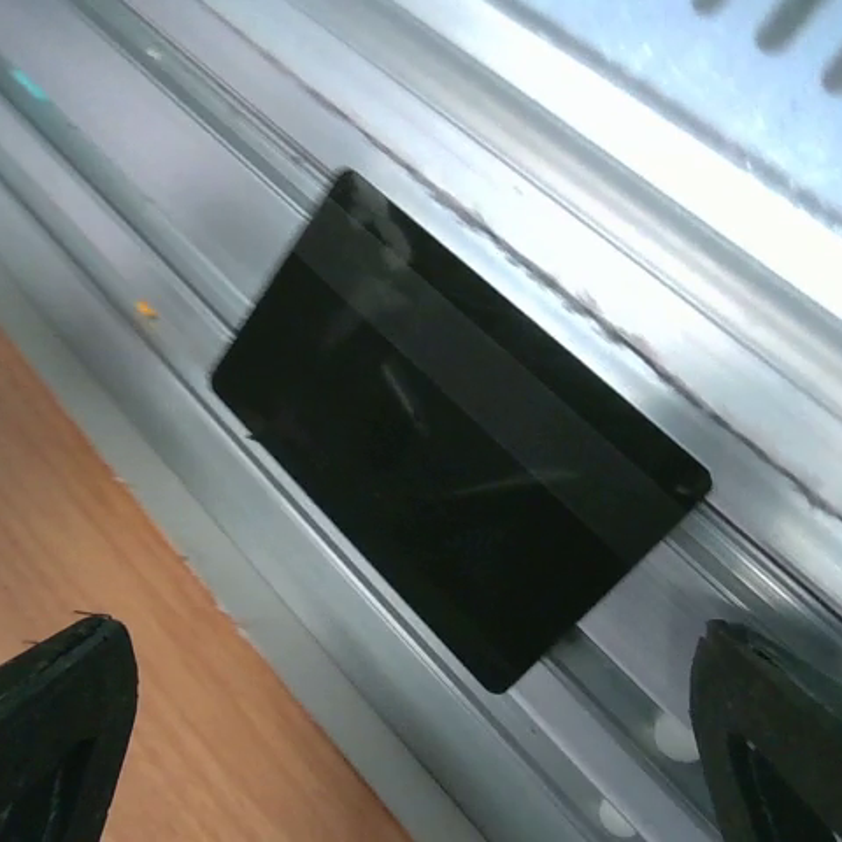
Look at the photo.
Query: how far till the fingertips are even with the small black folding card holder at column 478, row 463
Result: 3.3 cm
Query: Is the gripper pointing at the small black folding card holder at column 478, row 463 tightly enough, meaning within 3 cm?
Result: yep
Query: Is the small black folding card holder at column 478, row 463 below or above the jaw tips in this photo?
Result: above
